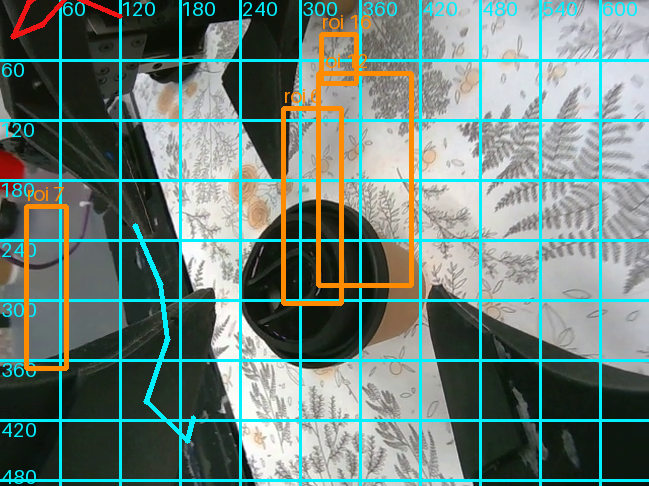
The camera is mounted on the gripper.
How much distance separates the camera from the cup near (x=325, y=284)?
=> 191 mm
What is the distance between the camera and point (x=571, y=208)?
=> 225 mm
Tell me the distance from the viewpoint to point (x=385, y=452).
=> 270 mm
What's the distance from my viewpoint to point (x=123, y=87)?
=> 211 mm
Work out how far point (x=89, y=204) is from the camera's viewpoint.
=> 605 mm
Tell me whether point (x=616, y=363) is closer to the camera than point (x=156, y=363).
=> no
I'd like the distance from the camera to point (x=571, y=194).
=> 226 mm
